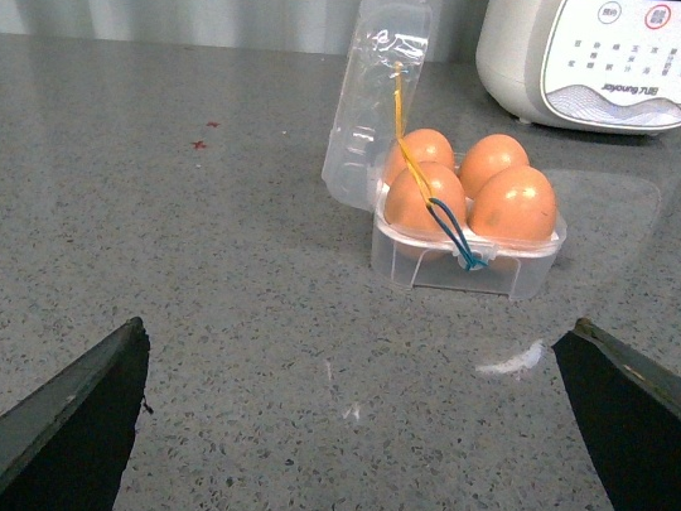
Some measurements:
(1) Is the egg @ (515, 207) less than 7 centimeters wide? (Y/N)
Solution: Y
(2) Is the egg positioned nearer to the camera than the white rice cooker, or farther away from it? Answer with closer or farther.
Solution: closer
(3) Say right or left: which way should the egg move to be centred horizontally in this photo?
Solution: left
(4) which way would the white rice cooker have to go, left or right, to be in the middle of the frame horizontally?
Solution: left
(5) Against the white rice cooker, is the egg down or up in the picture?
Solution: down
